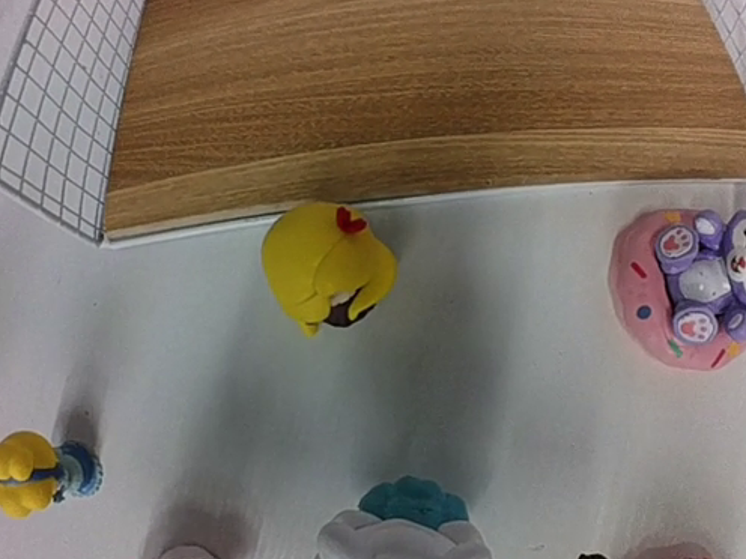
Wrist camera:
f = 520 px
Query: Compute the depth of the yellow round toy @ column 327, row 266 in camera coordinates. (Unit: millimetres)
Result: 139 mm.
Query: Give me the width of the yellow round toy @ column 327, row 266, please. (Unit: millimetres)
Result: 33 mm.
